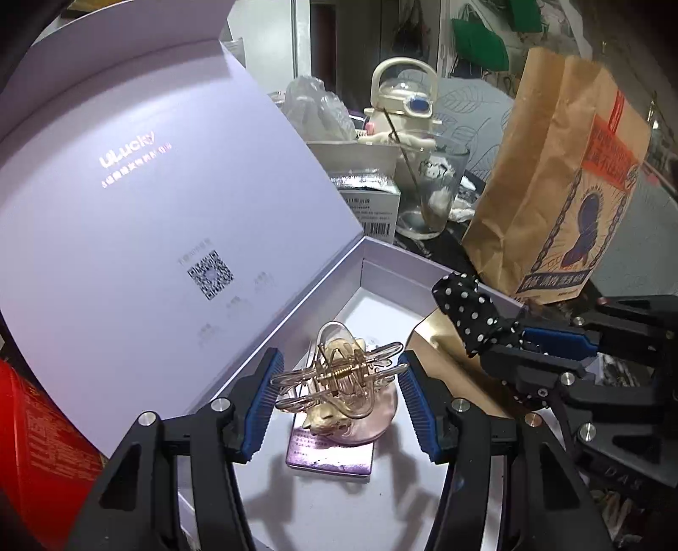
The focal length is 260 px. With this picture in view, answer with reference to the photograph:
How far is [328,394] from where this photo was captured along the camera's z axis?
0.098m

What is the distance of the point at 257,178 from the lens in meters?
0.141

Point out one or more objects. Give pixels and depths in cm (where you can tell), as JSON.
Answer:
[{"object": "pink round compact", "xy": [382, 424], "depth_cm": 13.2}, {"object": "purple card", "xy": [331, 456], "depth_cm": 12.8}, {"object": "open lilac gift box", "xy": [394, 280], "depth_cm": 20.5}, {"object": "red container", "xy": [30, 424]}, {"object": "scrunchie", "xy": [466, 310], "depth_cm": 11.7}, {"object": "box lid", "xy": [148, 212], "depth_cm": 10.0}]

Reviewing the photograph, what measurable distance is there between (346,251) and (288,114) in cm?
16.9

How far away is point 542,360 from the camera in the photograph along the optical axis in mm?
84

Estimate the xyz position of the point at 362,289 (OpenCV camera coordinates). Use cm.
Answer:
(2.1, 0.2, 22.9)

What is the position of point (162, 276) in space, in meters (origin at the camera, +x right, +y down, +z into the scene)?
(-0.083, -0.005, 0.103)

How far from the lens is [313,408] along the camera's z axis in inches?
3.86

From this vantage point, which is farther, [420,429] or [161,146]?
[161,146]

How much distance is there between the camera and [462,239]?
0.262 m

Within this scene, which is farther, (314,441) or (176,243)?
(314,441)

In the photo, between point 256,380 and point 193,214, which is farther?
point 193,214

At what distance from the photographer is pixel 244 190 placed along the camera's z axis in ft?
0.443

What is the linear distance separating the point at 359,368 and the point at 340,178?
182 millimetres

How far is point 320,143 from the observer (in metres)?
0.207

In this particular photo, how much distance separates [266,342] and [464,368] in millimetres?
118

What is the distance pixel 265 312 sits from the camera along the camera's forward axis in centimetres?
13.7

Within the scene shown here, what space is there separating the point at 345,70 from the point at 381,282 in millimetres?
3574
